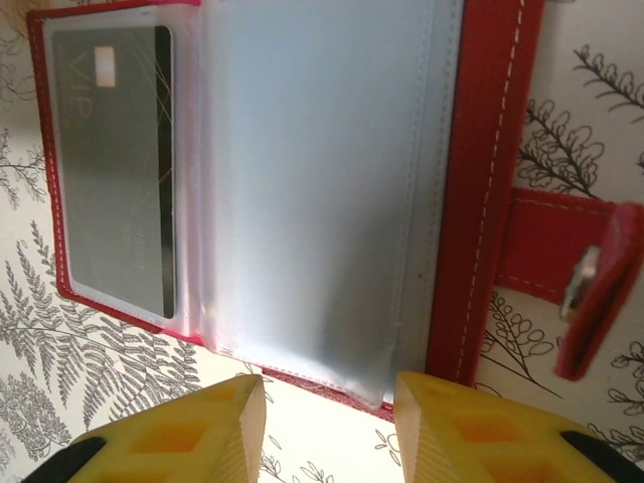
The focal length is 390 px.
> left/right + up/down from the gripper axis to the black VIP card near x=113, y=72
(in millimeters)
left 64 millimeters, up 68 millimeters
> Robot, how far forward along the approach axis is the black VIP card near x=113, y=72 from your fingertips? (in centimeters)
approximately 5.7 centimeters
